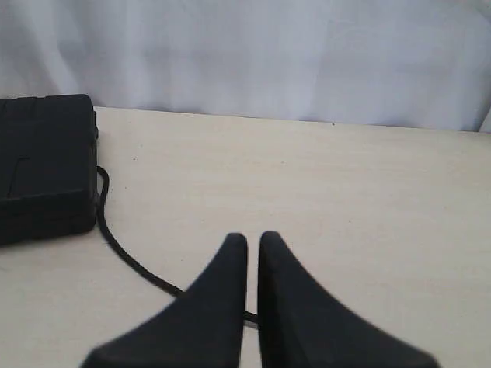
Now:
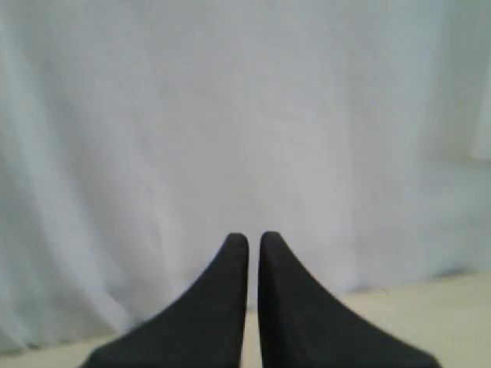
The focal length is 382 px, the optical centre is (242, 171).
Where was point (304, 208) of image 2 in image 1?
out of view
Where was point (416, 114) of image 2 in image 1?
out of view
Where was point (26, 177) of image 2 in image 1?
out of view
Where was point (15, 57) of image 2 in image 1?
out of view
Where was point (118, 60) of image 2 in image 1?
out of view
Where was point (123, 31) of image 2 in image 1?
out of view
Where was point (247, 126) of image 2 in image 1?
out of view
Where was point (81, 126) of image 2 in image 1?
out of view
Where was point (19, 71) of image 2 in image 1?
out of view
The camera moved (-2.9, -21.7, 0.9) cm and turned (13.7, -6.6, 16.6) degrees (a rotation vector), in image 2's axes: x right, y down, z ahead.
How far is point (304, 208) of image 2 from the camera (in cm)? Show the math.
Same point in image 1: out of view, so can't triangulate
Depth by eye ≈ 63.8 cm
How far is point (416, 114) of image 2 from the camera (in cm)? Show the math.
Same point in image 1: out of view, so can't triangulate
Depth by eye ≈ 57.7 cm
